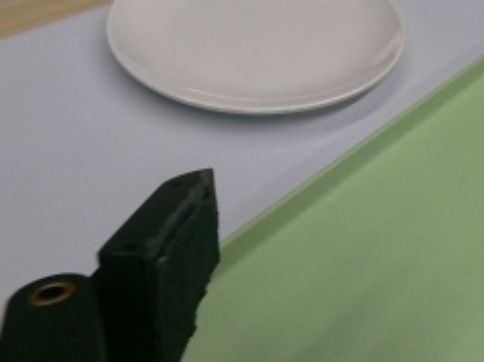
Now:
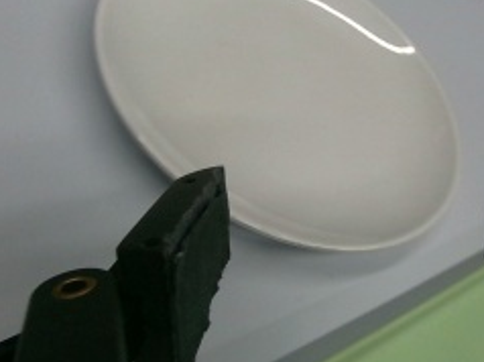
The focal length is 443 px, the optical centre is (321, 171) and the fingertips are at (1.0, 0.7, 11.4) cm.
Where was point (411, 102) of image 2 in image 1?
[354, 3]
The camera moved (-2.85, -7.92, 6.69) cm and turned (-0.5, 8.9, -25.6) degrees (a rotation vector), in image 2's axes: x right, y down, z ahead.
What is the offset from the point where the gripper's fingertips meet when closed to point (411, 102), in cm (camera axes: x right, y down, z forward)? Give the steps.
In image 1: (354, 3)
Lens distortion: small
With the camera's turn undone = (354, 3) rotated by (0.5, -8.9, 25.6) degrees = (357, 16)
Shift in y = 16 - 102 = -86 px
Pixels from centre = 16 - 171 = -155 px
Depth = (focal length * move down - pixels from centre * move ahead) / shift = (443 * (-7.92) - (-155) * 6.69) / (-86) = (-3508.56 - (-1036.95)) / (-86) = -2471.61 / (-86) = 28.7 cm
Right of the camera = (x - centre x) * depth / focal length = (411 - 321) * 28.7 / 443 = 5.8 cm
Down from the camera = (y - centre y) * depth / focal length = (102 - 171) * 28.7 / 443 = -4.5 cm
Offset = (right, down, depth) - fingertips = (5.8, -4.5, 28.7) - (1.0, 0.7, 11.4) = (4.8, -5.2, 17.3) cm
If I closed now, would that point be between the fingertips? no
